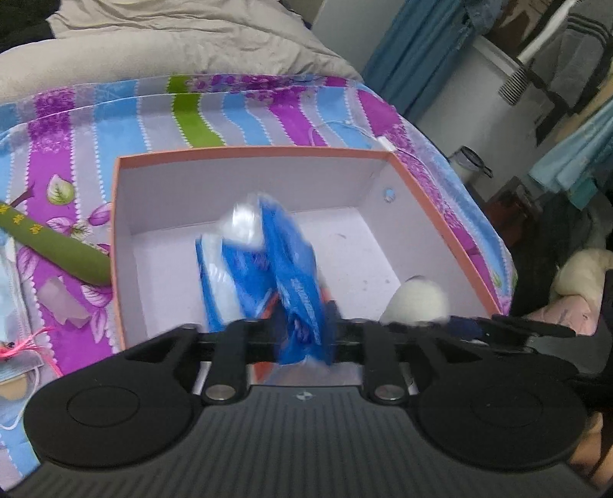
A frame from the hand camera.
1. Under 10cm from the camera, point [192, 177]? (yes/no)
no
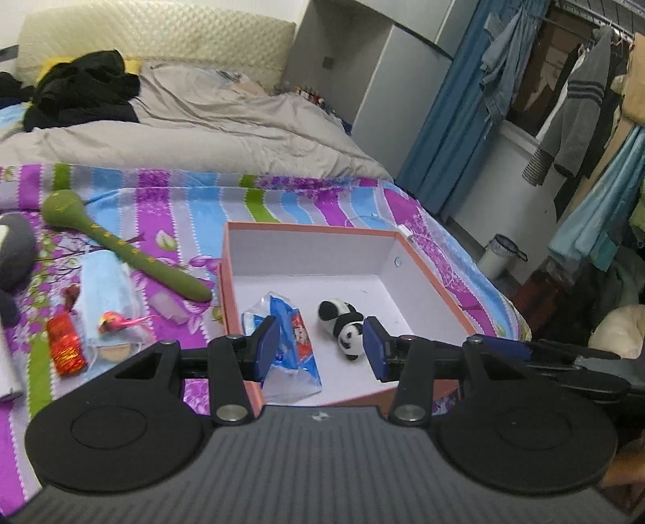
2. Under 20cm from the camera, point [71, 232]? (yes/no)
no
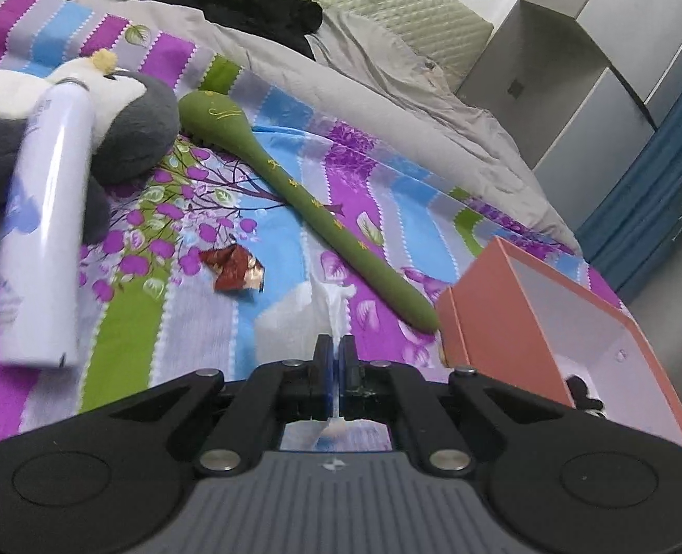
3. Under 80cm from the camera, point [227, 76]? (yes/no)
yes
